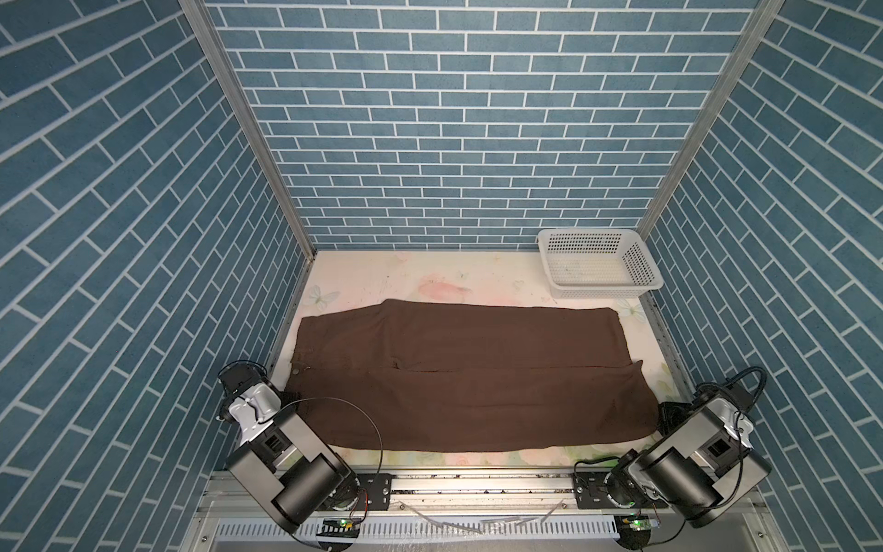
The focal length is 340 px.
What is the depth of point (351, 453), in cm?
80.4
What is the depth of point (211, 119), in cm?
76.7
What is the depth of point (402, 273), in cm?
116.6
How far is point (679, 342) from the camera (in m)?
1.026
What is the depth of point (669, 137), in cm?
94.9
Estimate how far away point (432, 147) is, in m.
0.963
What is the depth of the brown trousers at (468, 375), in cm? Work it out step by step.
Edge pixels: (294, 375), (642, 375)
Real size ≈ 95.4 cm
Size in the image = 642 - 294 = 348 px
Depth = focal length · real size / size in the image = 340 · 95.4 / 348 = 93.2 cm
